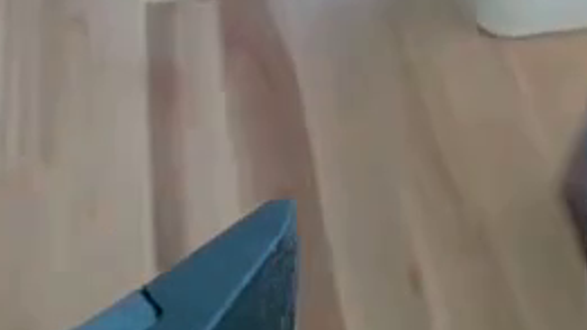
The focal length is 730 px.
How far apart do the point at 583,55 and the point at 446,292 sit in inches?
7.81

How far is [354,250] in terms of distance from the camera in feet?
1.275

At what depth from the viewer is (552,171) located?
41.7cm

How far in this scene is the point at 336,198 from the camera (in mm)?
403

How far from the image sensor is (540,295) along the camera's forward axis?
37.9cm

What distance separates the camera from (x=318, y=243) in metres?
0.390

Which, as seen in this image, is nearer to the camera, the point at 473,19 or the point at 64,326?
the point at 64,326

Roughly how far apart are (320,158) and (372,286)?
8.0cm

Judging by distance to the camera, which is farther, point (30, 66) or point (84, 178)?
point (30, 66)

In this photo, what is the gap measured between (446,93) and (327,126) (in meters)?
0.079

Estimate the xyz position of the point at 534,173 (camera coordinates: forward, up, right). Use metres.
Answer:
(0.416, -0.006, 0.141)

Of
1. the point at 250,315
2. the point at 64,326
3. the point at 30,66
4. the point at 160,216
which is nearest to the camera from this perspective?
the point at 250,315

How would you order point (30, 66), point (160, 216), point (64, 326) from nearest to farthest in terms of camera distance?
point (64, 326), point (160, 216), point (30, 66)

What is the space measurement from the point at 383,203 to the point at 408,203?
1.4cm

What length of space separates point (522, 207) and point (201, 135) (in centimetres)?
18.6

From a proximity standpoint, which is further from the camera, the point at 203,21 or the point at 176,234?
the point at 203,21

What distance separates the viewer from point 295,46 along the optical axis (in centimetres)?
45.5

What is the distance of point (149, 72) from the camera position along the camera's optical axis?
441mm

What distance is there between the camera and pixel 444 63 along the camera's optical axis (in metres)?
0.453

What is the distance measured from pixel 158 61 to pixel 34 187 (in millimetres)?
101

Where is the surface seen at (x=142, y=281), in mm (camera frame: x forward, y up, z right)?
(377, -57, -73)

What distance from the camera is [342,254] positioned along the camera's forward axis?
38.8 centimetres

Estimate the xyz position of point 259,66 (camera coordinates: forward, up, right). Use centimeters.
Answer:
(44.6, 6.1, -1.9)
